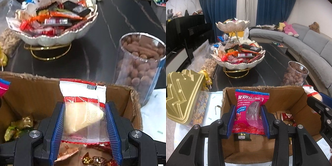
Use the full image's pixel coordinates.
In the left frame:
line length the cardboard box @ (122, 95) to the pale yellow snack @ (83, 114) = 3.7 inches
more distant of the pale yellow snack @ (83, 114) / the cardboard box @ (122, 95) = the cardboard box
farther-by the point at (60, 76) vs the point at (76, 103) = 11.3 inches
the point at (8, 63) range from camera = 17.8 inches
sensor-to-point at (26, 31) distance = 15.1 inches
